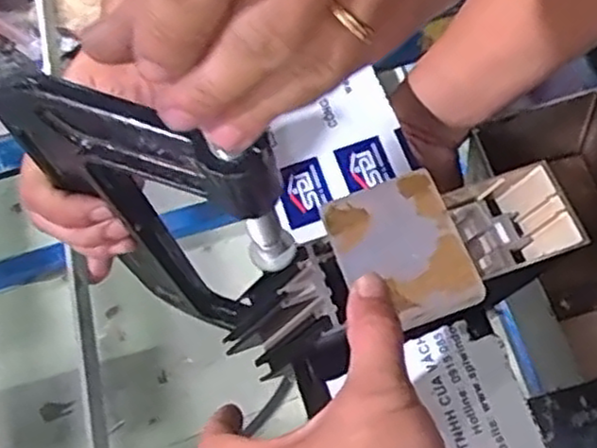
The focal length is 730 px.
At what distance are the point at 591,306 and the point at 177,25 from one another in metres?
0.44

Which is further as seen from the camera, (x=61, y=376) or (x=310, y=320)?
(x=61, y=376)

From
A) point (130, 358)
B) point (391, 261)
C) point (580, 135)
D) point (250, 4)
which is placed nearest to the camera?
point (250, 4)

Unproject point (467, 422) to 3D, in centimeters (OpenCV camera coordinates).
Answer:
(8.6, 10.1, 36.8)

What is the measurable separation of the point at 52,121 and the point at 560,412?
314mm

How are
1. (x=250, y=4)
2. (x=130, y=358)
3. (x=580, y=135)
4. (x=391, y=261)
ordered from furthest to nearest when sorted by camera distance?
1. (x=130, y=358)
2. (x=580, y=135)
3. (x=391, y=261)
4. (x=250, y=4)

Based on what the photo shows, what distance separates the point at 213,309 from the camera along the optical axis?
506 mm

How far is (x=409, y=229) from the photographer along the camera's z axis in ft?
1.19

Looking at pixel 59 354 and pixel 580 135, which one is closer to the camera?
pixel 580 135

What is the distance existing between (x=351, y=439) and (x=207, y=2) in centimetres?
18.9

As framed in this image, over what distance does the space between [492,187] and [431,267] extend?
0.07 m

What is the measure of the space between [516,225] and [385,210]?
7.4cm

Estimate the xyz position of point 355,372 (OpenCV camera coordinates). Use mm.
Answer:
(25, 64, 314)

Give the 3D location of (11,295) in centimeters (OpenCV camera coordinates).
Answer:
(-53.9, 13.4, 138.0)

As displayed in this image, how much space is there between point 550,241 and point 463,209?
49 mm

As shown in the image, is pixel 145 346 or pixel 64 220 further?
pixel 145 346

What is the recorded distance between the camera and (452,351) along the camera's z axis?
15.18 inches

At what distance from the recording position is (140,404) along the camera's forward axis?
4.295 ft

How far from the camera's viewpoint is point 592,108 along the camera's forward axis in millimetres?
538

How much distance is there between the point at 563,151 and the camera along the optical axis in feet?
1.90

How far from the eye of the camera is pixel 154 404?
1.31m

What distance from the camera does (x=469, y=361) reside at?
1.253 ft

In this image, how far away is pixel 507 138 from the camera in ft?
1.80
